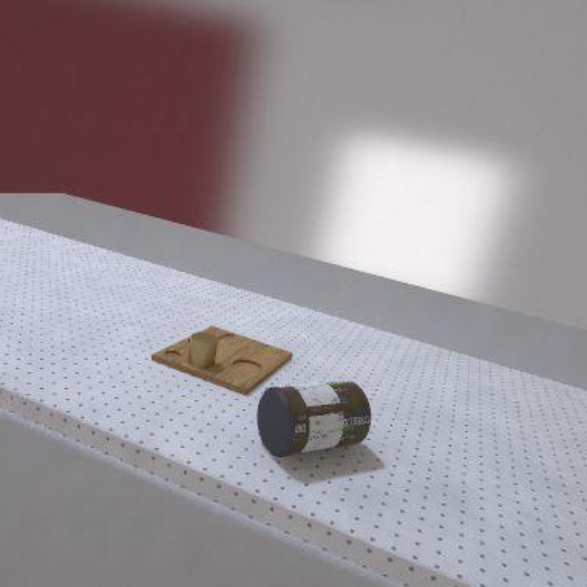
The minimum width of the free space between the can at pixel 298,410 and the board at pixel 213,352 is 9cm.
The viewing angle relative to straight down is 75 deg.
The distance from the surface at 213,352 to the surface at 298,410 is 22cm.
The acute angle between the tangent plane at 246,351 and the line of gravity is 90 deg.
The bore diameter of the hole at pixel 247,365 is 4cm.
